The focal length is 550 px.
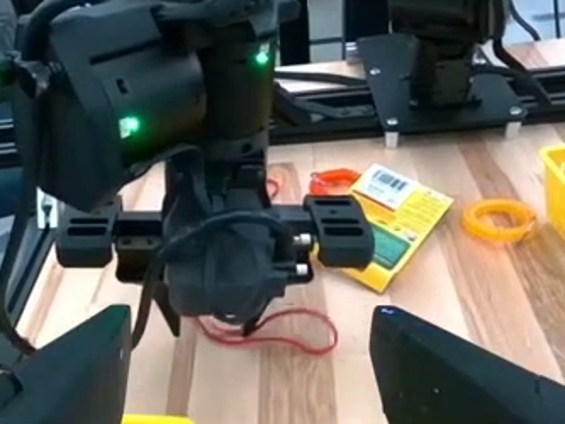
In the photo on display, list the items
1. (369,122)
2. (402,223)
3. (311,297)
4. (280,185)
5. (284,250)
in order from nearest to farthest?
(284,250) → (311,297) → (402,223) → (280,185) → (369,122)

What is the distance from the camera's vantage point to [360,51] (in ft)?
2.15

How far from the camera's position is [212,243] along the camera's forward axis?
0.27m

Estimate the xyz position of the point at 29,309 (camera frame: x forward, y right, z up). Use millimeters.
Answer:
(403, -197, -76)

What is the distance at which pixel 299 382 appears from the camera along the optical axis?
34.6 centimetres

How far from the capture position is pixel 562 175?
401 millimetres

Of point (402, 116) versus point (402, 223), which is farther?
point (402, 116)

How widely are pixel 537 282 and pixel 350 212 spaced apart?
0.15 m

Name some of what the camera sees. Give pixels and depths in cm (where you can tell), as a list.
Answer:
- yellow-and-green crayon box [392, 204]: 45.2 cm
- orange rubber band [499, 217]

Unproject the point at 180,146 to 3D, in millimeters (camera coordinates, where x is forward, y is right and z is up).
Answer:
(243, -46, 29)

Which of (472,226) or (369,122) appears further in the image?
(369,122)

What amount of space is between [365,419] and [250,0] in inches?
9.28

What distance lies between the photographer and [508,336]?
36.7 centimetres

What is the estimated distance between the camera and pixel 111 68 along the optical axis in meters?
0.21

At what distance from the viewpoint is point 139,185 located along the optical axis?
52.3 centimetres

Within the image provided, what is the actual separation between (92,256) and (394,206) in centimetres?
24.6

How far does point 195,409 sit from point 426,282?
18.5cm

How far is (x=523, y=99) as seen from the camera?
55.4 centimetres
